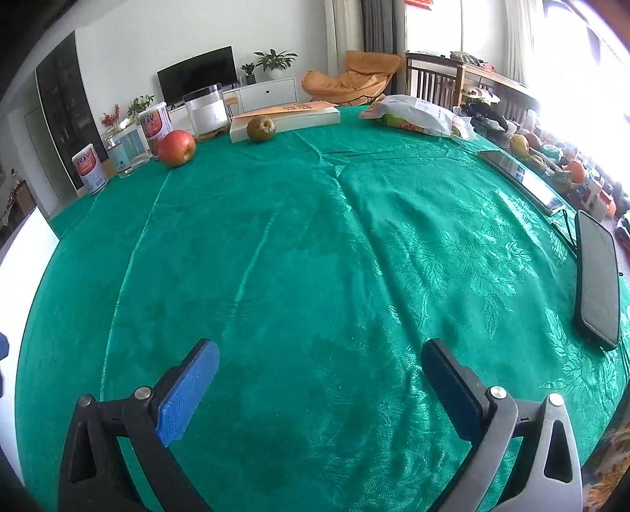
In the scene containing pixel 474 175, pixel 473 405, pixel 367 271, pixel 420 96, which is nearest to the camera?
pixel 473 405

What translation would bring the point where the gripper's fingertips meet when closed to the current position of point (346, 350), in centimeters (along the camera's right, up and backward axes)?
(1.5, -1.1, -1.0)

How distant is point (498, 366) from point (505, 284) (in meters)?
0.07

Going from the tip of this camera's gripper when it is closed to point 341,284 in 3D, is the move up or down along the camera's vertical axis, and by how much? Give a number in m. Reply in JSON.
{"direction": "up", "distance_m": 0.027}

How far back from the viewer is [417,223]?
8.03 inches

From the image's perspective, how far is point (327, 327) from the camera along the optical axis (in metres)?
0.15

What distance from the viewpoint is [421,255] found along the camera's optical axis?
0.593ft

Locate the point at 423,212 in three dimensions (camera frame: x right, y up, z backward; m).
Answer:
(0.101, 0.057, -0.215)

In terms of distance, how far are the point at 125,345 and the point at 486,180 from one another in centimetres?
44.4

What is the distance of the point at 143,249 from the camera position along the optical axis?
0.705 feet

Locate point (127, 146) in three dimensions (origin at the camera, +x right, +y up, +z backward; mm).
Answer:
(-411, 267, -349)

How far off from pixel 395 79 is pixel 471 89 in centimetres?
83.9

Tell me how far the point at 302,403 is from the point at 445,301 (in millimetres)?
116

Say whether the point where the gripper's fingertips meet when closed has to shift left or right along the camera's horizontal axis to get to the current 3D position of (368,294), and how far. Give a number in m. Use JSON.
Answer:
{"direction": "right", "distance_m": 0.033}

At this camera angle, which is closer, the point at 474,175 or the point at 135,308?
the point at 135,308

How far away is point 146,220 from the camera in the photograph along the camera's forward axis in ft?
0.83

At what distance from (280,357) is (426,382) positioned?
0.291 feet

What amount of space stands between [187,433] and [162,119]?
52.4 centimetres

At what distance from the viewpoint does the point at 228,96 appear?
77.69 inches

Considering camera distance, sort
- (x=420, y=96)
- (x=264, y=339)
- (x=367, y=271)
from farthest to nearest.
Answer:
(x=420, y=96)
(x=367, y=271)
(x=264, y=339)

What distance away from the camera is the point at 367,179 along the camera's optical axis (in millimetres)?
257

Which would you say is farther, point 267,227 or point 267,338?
point 267,227

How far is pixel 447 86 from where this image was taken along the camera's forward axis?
127.5 centimetres

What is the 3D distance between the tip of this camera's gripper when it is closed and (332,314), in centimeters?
2.9

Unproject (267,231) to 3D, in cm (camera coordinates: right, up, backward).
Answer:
(-4.6, 3.5, -21.2)

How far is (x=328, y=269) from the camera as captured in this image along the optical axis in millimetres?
180

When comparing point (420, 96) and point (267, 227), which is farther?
point (420, 96)
